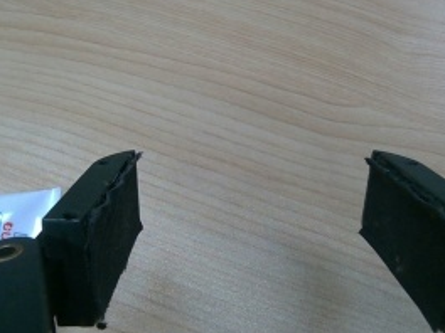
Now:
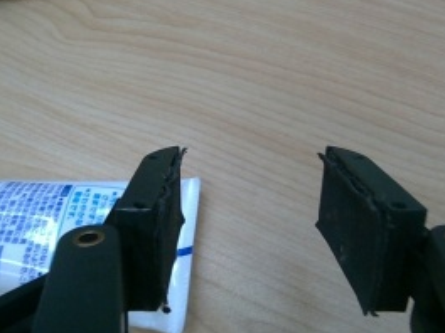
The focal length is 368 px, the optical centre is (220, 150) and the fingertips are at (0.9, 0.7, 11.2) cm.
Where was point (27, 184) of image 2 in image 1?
out of view
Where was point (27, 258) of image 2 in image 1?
out of view
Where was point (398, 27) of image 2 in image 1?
[296, 15]
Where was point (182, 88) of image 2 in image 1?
[57, 85]
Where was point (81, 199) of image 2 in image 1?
out of view
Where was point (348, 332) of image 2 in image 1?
out of view
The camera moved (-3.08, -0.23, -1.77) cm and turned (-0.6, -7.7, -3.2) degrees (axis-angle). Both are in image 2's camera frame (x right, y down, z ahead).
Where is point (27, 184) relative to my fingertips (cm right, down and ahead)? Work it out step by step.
Match in image 1: out of view, so can't triangulate
Depth: about 14.2 cm
Right of the camera = (x - centre x) * depth / focal length = (27 - 220) * 14.2 / 368 = -7.4 cm
Down from the camera = (y - centre y) * depth / focal length = (184 - 150) * 14.2 / 368 = 1.3 cm
Offset = (right, down, depth) - fingertips = (-7.4, 1.3, 14.2) - (0.9, 0.7, 11.2) = (-8.3, 0.6, 3.0) cm
If I closed now, would that point be between the fingertips? no
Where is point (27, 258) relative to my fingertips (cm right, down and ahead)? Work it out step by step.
Match in image 1: out of view, so can't triangulate
Depth: about 12.4 cm
Right of the camera = (x - centre x) * depth / focal length = (27 - 220) * 12.4 / 368 = -6.5 cm
Down from the camera = (y - centre y) * depth / focal length = (258 - 150) * 12.4 / 368 = 3.6 cm
Offset = (right, down, depth) - fingertips = (-6.5, 3.6, 12.4) - (0.9, 0.7, 11.2) = (-7.4, 2.9, 1.2) cm
If I closed now, would that point be between the fingertips? no
